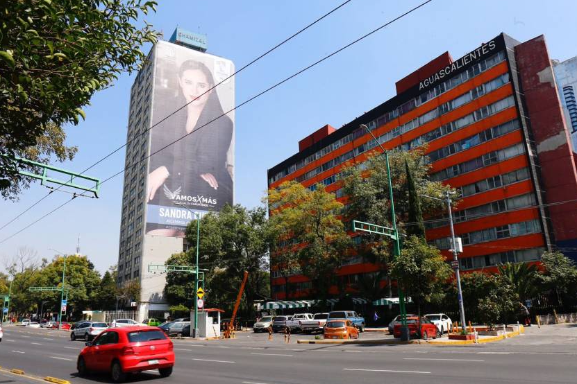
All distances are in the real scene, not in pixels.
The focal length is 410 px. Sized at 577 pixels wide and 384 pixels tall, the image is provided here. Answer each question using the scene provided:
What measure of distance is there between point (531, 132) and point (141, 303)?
215ft

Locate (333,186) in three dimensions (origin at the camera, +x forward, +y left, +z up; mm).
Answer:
(69851, -7691, 981)

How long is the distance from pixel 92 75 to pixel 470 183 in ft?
155

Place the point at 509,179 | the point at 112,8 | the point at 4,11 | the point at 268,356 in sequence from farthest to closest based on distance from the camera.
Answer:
1. the point at 509,179
2. the point at 268,356
3. the point at 112,8
4. the point at 4,11

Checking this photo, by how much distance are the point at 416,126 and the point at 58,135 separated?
4759 cm

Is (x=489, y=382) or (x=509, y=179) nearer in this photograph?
(x=489, y=382)

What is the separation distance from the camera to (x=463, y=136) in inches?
1927

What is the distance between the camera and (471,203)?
47.2 meters

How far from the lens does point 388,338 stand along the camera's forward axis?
2830 cm

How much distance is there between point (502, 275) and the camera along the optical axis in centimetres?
3412

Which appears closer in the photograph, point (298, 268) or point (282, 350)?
point (282, 350)

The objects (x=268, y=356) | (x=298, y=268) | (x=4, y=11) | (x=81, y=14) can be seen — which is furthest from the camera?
(x=298, y=268)

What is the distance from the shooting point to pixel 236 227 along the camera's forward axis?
188 ft

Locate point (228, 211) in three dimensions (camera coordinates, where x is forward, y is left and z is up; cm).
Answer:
(6013, 880, -283)

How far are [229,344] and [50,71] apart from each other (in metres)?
25.6

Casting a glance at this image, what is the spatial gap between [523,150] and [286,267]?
3194 cm

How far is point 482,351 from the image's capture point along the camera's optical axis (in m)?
17.0

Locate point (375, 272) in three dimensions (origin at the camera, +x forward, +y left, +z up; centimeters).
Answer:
(5862, -1245, -1154)

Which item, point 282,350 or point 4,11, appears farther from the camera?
point 282,350

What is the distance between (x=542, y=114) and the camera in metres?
43.1

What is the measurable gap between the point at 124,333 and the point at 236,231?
149 ft

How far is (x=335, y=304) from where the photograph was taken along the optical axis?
175ft

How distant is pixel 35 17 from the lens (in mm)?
6049
